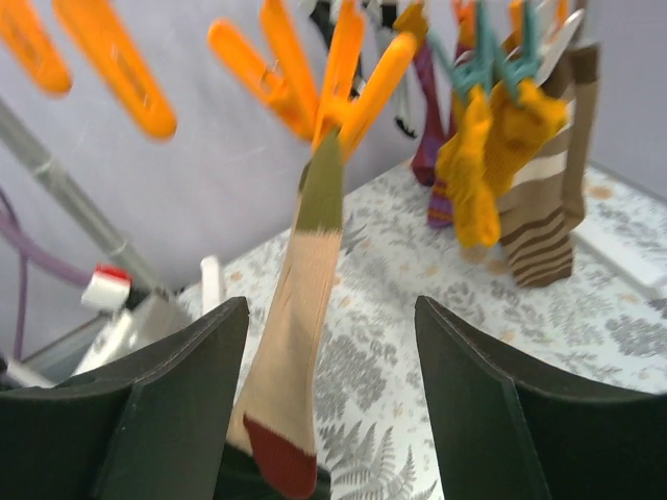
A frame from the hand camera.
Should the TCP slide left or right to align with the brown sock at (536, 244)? right
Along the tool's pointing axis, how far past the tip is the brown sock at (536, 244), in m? 0.223 meters
